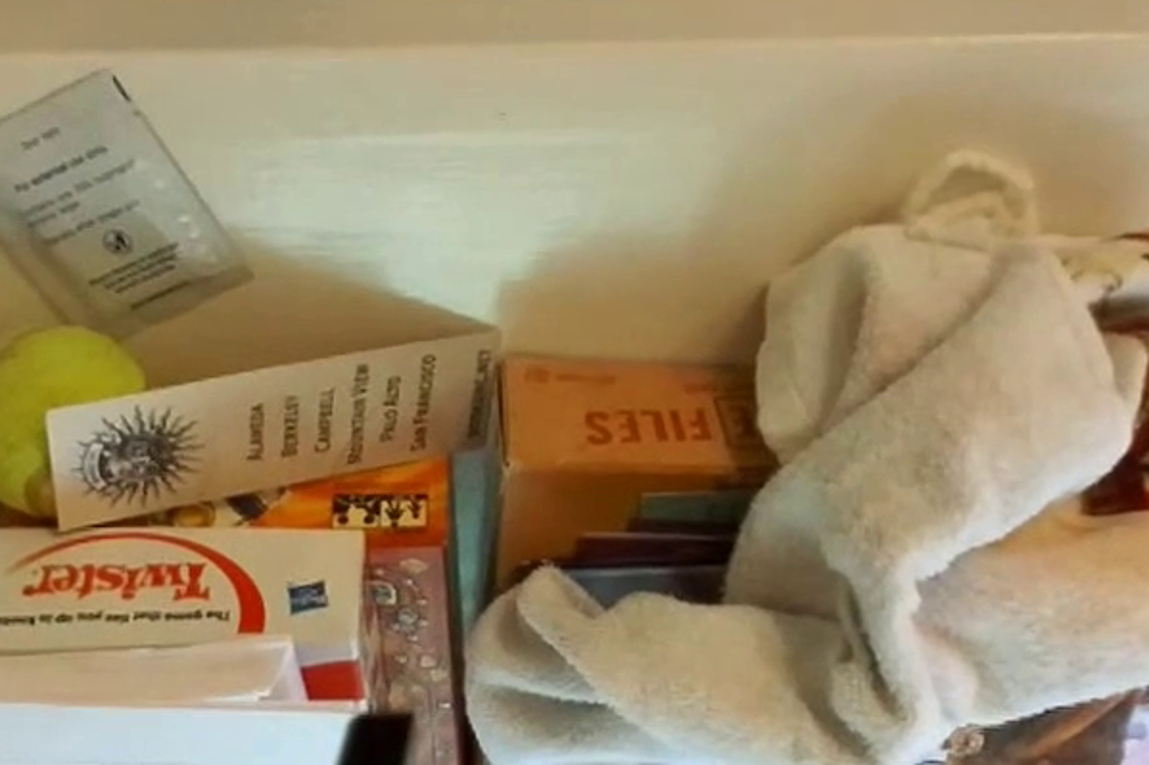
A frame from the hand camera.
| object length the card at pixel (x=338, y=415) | 14.6 cm. |
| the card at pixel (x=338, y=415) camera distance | 46.4 cm. |
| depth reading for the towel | 42.4 cm. |
